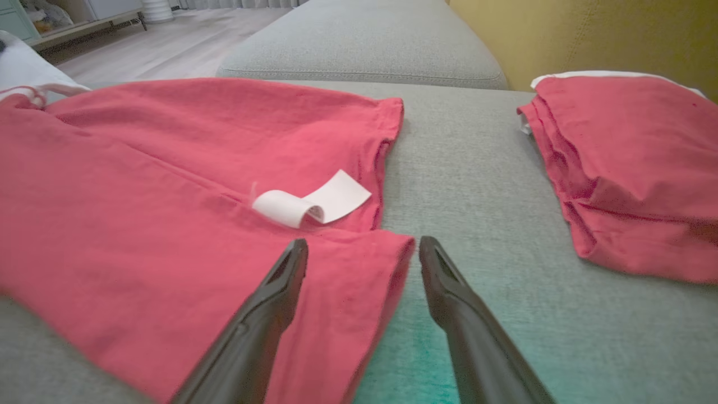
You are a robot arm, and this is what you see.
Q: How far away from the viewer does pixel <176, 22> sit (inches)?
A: 93.6
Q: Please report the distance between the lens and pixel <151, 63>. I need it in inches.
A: 61.7
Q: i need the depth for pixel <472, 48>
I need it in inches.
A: 20.0
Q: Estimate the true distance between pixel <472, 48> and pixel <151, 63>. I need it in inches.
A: 74.0
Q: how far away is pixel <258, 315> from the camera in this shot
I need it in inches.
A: 2.8
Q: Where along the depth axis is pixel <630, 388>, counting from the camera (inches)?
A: 3.7
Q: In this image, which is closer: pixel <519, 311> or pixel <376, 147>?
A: pixel <519, 311>
